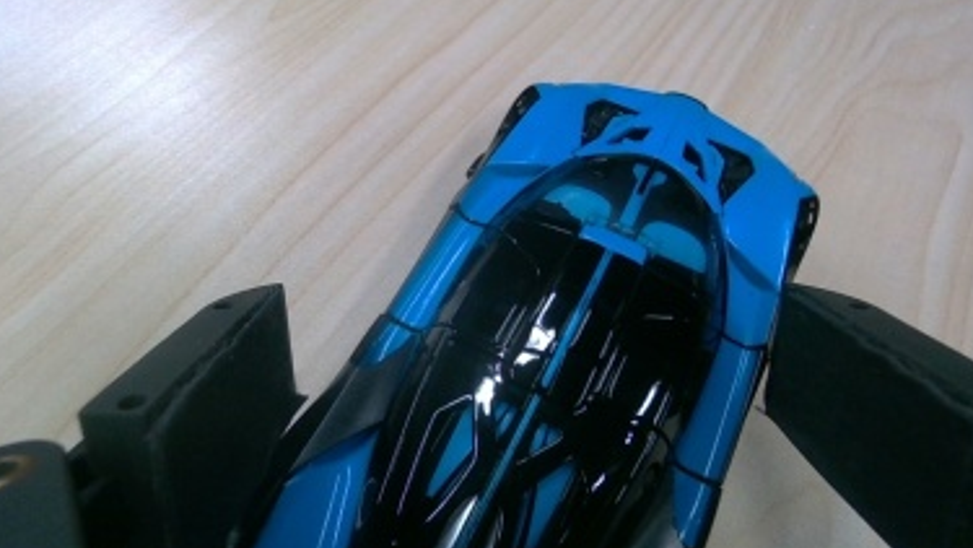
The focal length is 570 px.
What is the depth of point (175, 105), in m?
0.156
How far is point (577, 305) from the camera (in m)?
0.094
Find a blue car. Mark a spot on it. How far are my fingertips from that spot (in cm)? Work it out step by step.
Where the fingertips would meet: pixel (520, 313), depth ≈ 11.4 cm
Blue car: pixel (520, 429), depth ≈ 8.6 cm
Ahead = object depth - fingertip depth = 8.6 - 11.4 = -2.8 cm
Right of the fingertips ≈ -0.2 cm
Down from the fingertips ≈ 1.6 cm
Distance = √(ahead² + right² + down²) = √((-2.8)² + (-0.2)² + 1.6²) = 3.2 cm
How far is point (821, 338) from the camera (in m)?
0.078
